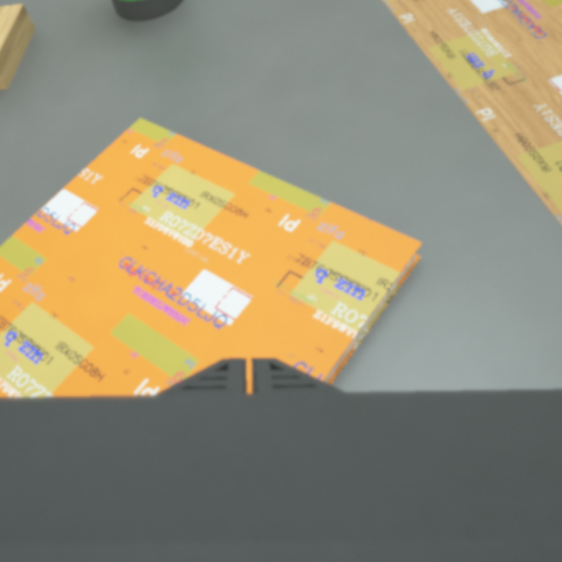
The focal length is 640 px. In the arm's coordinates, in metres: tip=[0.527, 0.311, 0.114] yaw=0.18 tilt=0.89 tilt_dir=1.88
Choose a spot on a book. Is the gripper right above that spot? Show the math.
Book: pixel (151, 284)
Spot straight below the gripper: (291, 484)
Offset right in the image ≈ -0.052 m
Offset up in the image ≈ 0.082 m
Image right, in the arm's axes = (cos(yaw), sin(yaw)) = (cos(0.18), sin(0.18)) = (0.984, 0.179)
Image up, in the arm's axes = (-sin(yaw), cos(yaw)) = (-0.179, 0.984)
Move = offset right × image right + offset up × image up = -0.052 × (0.984, 0.179) + 0.082 × (-0.179, 0.984) = (-0.066, 0.071) m
New position = tip + move = (0.527, 0.311) + (-0.066, 0.071) = (0.461, 0.382) m
Length of the move = √((-0.066)² + 0.071²) = 0.097 m
Lined up (within 0.02 m)? 0.097 ≥ 0.02, so no
